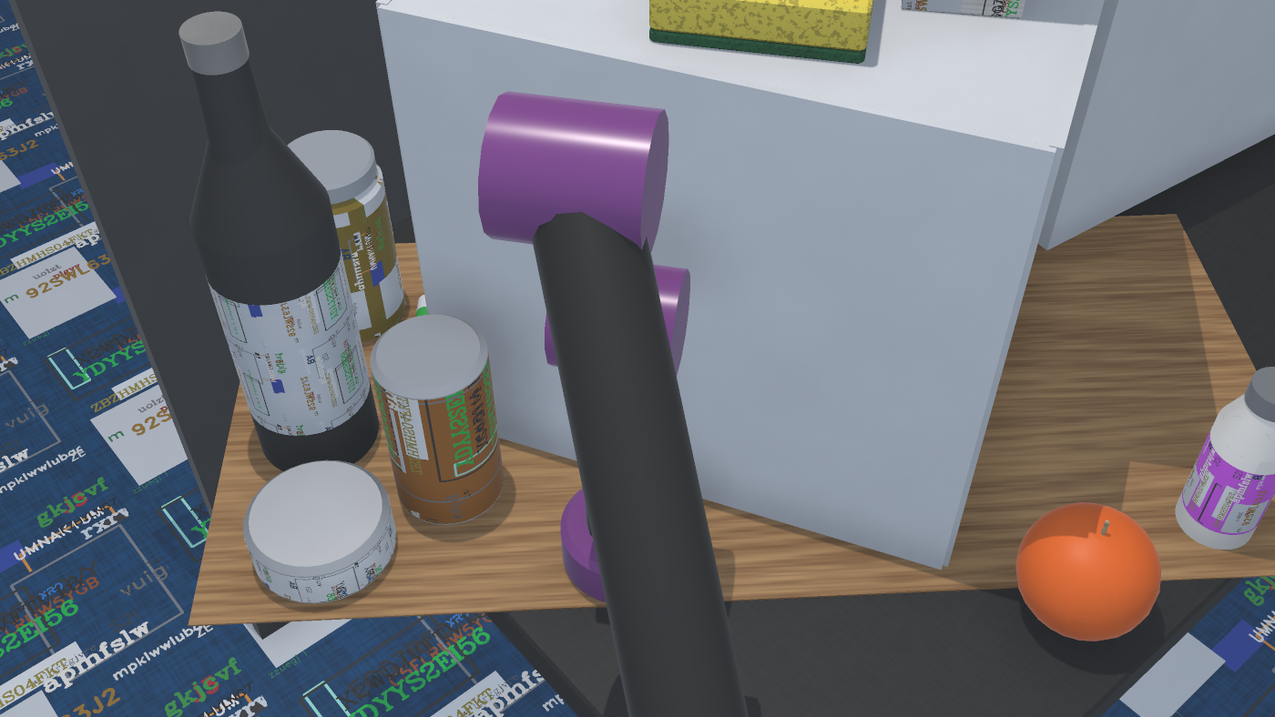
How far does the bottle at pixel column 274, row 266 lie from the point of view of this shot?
I'd say 71.5cm.
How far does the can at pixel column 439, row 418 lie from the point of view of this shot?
I'd say 74.0cm.
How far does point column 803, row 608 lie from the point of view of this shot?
I'd say 77.3cm.
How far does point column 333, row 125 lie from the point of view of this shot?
I'd say 120.6cm.
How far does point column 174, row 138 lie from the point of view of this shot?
I'd say 110.4cm.
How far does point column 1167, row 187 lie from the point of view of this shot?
I'd say 102.8cm.
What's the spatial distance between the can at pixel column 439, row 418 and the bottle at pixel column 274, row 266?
Roughly 12.1cm in a straight line.
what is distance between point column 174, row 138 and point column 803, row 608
approx 66.8cm
